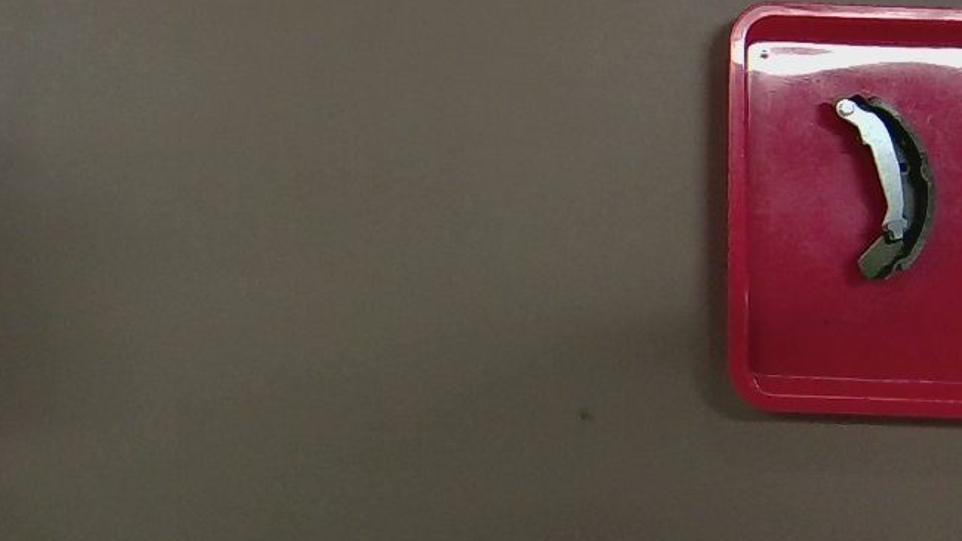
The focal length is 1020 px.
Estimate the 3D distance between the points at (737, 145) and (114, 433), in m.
0.57
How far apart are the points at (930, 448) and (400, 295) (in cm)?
45.2
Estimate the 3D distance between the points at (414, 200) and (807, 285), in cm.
33.4
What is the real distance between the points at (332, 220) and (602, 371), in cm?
25.6
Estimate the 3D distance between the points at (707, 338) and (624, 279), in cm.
8.3
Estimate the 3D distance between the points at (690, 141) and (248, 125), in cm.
37.2
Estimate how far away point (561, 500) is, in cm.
82.6
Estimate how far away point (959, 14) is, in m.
0.84
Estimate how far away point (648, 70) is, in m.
0.87
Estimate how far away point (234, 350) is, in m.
0.84
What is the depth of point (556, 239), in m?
0.85
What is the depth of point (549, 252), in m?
0.85
